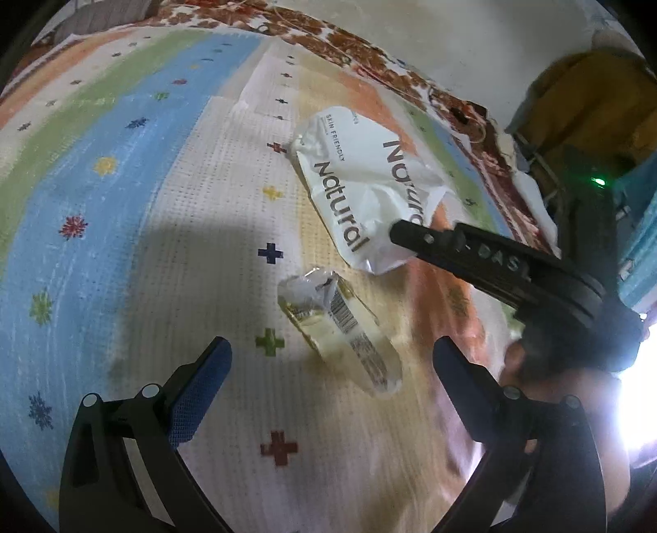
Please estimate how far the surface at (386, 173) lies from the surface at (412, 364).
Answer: 143 millimeters.
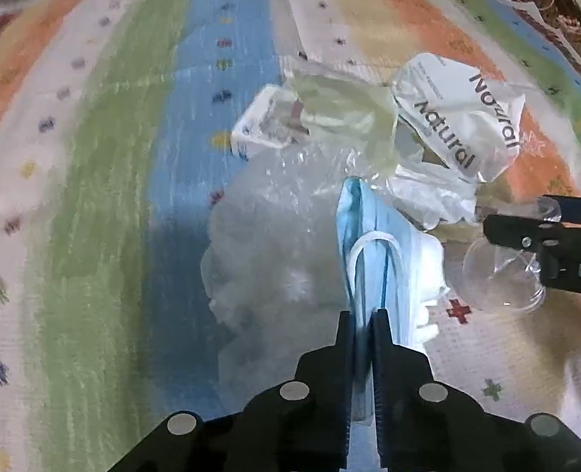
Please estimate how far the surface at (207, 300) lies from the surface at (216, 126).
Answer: 160 millimeters.
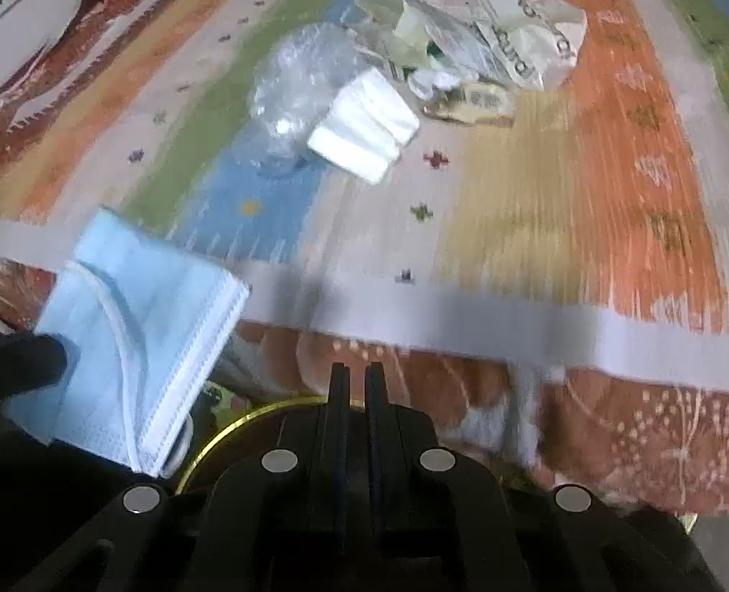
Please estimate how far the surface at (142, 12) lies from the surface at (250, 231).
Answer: 779 millimeters.
